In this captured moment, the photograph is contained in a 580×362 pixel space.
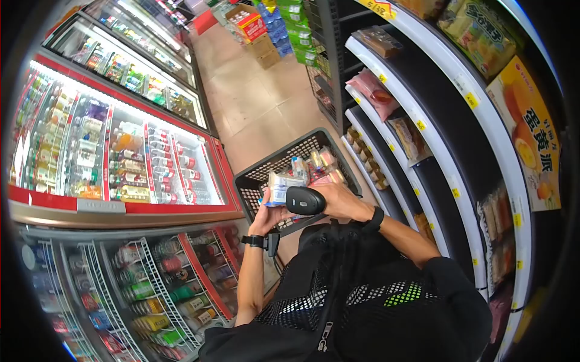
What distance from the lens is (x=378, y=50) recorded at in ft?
1.26

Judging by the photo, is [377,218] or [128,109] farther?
[128,109]

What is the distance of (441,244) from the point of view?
19.55 inches

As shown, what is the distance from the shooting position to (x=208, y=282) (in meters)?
0.74

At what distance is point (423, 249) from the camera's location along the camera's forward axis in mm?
295

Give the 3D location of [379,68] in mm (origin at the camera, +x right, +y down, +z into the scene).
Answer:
(245, -294, 415)

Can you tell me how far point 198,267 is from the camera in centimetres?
75.1

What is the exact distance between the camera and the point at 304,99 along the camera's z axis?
1.69m

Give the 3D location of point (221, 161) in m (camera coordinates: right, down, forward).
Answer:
(-0.618, -0.113, 1.558)

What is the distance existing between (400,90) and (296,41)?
1.463 feet

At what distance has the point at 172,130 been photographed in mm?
1147

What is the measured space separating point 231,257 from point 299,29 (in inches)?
49.01

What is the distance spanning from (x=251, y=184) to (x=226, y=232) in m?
0.62

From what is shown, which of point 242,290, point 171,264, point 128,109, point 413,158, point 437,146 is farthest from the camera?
point 171,264

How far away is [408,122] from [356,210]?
42.3 cm

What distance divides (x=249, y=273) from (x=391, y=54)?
2.317 feet

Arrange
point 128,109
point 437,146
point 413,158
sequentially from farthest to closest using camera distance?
point 128,109
point 413,158
point 437,146

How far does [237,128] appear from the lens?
5.856 ft

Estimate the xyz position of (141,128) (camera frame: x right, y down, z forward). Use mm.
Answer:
(-954, -294, 869)

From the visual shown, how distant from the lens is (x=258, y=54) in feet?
5.13

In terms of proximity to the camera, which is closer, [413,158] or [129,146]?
[413,158]

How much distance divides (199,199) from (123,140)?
2.376ft
